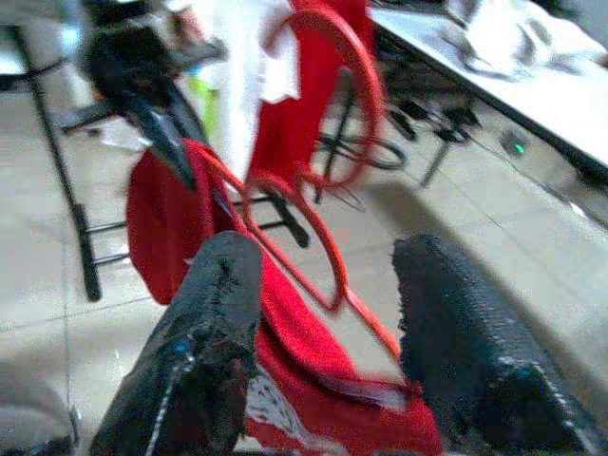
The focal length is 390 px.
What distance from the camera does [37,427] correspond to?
1.711ft

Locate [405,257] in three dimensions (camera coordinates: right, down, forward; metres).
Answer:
(0.024, 0.008, 0.090)

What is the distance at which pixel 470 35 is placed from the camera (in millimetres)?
846

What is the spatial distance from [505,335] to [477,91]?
84.7cm

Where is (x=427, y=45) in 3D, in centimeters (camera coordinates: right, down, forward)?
(29.8, -43.7, 92.4)

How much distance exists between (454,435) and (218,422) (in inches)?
1.58

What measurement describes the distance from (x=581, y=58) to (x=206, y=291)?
3.988ft

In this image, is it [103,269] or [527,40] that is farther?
[103,269]

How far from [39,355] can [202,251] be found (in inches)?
41.61

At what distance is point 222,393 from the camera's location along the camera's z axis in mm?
65

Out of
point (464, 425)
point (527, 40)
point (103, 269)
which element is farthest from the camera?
point (103, 269)

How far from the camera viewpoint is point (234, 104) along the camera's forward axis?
3.269 feet

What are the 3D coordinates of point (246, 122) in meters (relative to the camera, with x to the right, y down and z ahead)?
(-0.154, -0.274, 1.017)

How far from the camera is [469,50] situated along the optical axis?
92.4 centimetres

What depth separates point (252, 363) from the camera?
0.071m

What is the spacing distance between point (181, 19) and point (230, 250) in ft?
2.776

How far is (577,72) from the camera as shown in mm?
986

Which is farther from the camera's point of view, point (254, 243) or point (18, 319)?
point (18, 319)

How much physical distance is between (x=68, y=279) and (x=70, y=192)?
0.803 feet

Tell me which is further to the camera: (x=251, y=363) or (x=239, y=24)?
(x=239, y=24)

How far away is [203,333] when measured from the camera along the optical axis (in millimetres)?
62

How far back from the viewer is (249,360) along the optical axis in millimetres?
69

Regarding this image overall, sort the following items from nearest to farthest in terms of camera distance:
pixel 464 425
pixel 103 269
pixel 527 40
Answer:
pixel 464 425 < pixel 527 40 < pixel 103 269
